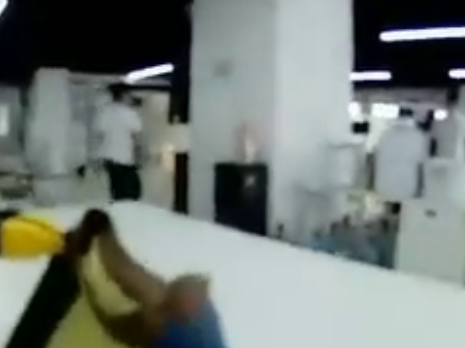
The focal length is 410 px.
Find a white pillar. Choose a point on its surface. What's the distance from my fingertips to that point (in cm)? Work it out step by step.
Where the fingertips would meet: pixel (258, 339), depth ≈ 12.8 cm
White pillar: pixel (274, 22), depth ≈ 281.8 cm
Forward = object depth - fingertip depth = 281.8 - 12.8 = 269.0 cm
Right of the fingertips ≈ 35.1 cm
Down from the fingertips ≈ -114.3 cm
Total distance = sqrt(forward^2 + right^2 + down^2) = sqrt(269.0^2 + 35.1^2 + (-114.3)^2) = 294.4 cm
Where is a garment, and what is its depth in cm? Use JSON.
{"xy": [399, 147], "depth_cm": 232.4}
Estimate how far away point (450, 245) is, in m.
2.104
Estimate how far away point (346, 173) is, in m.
2.661
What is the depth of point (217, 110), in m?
3.230
